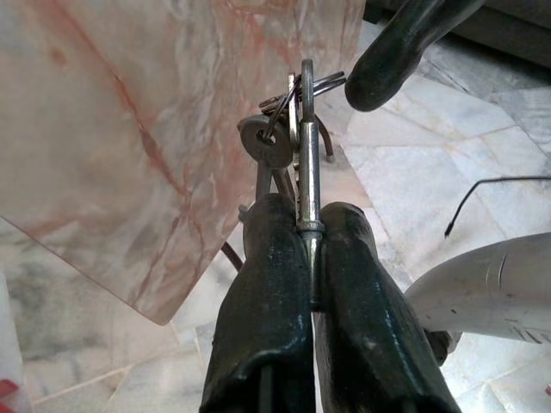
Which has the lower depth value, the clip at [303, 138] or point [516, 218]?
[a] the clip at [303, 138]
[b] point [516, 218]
a
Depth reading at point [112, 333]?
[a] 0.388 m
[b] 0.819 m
b
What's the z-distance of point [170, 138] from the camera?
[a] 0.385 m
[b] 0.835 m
a
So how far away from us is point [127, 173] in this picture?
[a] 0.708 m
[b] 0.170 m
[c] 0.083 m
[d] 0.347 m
d
